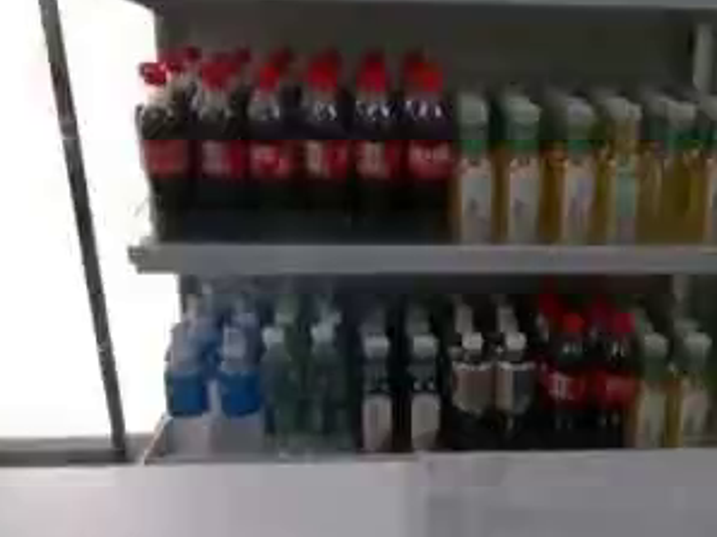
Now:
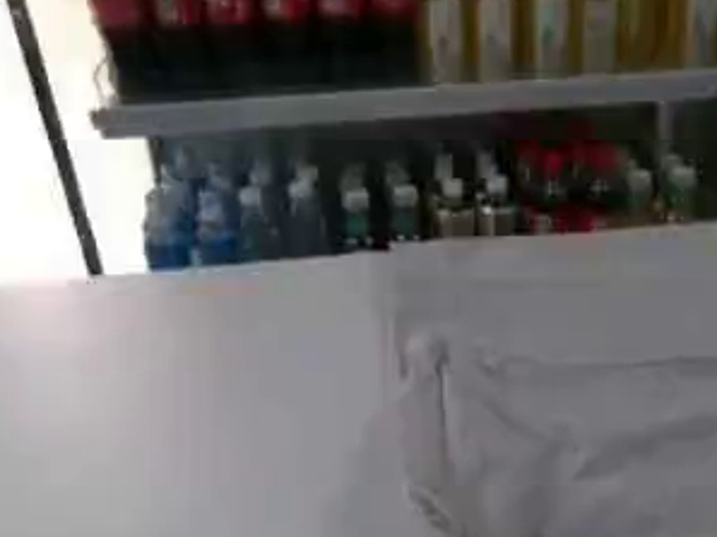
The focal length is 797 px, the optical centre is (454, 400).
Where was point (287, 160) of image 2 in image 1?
[312, 300]
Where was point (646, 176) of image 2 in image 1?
[661, 342]
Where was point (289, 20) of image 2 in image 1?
[328, 178]
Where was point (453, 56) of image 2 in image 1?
[482, 219]
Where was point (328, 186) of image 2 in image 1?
[349, 330]
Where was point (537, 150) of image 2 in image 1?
[556, 307]
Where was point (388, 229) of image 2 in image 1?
[405, 376]
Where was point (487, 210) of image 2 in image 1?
[505, 365]
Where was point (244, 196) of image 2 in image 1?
[267, 334]
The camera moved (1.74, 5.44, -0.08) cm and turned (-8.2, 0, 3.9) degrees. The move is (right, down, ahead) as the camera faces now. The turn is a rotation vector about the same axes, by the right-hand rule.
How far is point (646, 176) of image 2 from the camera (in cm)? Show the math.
Match in image 1: (661, 342)
Lens distortion: small
Without the rotation = (661, 342) rotated by (8.2, 0, -3.9) degrees = (657, 211)
Shift in y = 211 - 176 = 35 px
Pixels from centre = 211 - 400 = -189 px
Depth = (focal length * move down - pixels from centre * move ahead) / shift = (797 * 5.44 - (-189) * (-0.08)) / 35 = (4335.68 - 15.12) / 35 = 4320.56 / 35 = 123.4 cm
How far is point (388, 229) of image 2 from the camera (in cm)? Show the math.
Match in image 1: (405, 376)
Lens distortion: small
Without the rotation = (405, 376) rotated by (8.2, 0, -3.9) degrees = (399, 264)
Shift in y = 264 - 229 = 35 px
Pixels from centre = 264 - 400 = -136 px
Depth = (focal length * move down - pixels from centre * move ahead) / shift = (797 * 5.44 - (-136) * (-0.08)) / 35 = (4335.68 - 10.88) / 35 = 4324.8 / 35 = 123.6 cm
